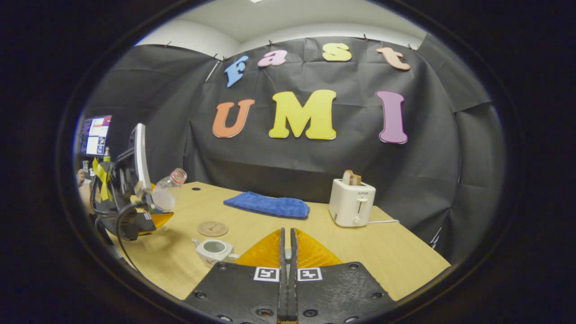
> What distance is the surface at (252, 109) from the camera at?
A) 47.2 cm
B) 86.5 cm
B) 86.5 cm
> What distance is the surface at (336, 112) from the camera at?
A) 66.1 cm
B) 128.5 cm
A) 66.1 cm
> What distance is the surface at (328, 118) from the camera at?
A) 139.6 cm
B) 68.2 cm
B) 68.2 cm
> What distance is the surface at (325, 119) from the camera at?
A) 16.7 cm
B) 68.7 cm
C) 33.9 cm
B) 68.7 cm
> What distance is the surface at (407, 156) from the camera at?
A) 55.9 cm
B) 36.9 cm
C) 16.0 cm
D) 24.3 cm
A) 55.9 cm
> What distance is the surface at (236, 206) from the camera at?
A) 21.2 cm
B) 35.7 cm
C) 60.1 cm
C) 60.1 cm
